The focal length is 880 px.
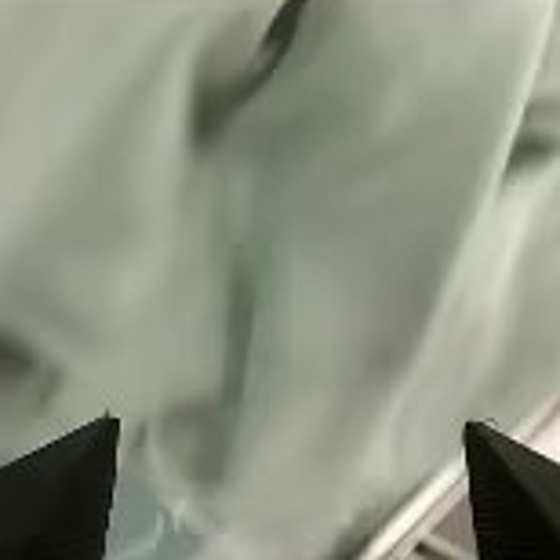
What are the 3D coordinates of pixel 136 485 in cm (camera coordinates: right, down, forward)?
(-4.6, 6.6, 28.0)

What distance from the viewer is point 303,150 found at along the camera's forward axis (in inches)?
11.85

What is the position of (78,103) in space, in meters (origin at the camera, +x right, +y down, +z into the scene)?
(-0.056, -0.049, 0.248)

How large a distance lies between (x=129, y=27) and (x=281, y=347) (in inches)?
4.66

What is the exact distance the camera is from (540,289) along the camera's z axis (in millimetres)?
398

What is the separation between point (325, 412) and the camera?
32.6cm

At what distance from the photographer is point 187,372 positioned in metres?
0.284

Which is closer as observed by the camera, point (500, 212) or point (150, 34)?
point (150, 34)

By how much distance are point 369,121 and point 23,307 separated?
0.142m

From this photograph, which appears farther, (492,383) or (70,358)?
(492,383)

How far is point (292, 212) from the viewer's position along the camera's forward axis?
0.302 meters

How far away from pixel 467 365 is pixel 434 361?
22mm

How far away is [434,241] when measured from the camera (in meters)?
0.349

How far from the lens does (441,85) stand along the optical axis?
338 millimetres

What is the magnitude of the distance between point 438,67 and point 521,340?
13.4 cm

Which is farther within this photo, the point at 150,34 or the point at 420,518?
the point at 420,518

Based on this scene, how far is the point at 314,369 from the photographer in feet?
1.047

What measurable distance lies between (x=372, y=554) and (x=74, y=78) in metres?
0.219

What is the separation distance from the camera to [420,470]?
365mm

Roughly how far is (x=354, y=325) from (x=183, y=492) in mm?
89

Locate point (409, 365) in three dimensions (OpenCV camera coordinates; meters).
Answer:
(0.052, 0.035, 0.351)
